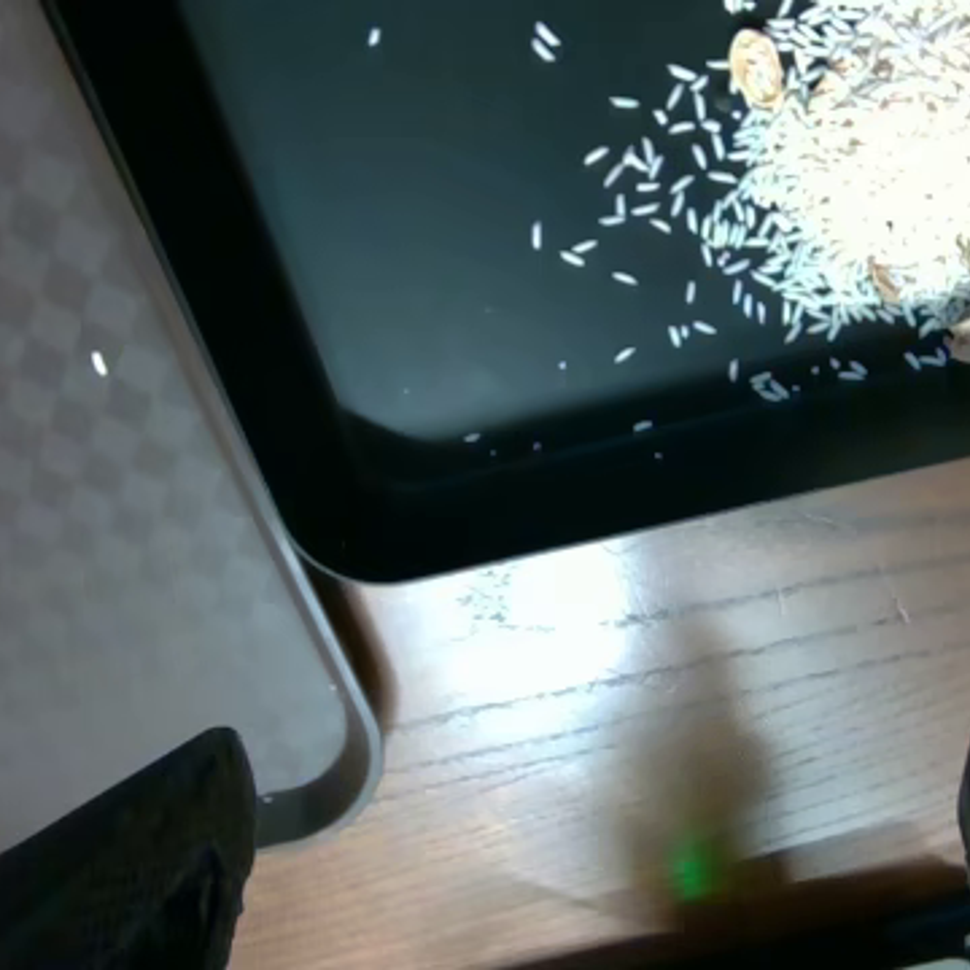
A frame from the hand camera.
- Operator check: the black tray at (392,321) left or right of TCP?
= left
- How much approach distance remains between the fingertips and the black tray? (in m) Leave out the unit.
= 0.167
